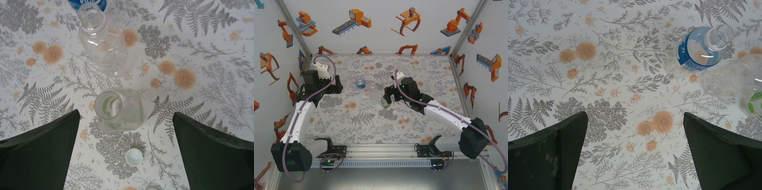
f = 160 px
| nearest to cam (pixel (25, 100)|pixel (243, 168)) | pixel (243, 168) |
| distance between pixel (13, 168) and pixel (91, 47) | 7 inches |
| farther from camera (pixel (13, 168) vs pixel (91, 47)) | pixel (91, 47) |
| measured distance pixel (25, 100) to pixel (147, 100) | 10 inches |
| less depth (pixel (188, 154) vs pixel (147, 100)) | pixel (188, 154) |
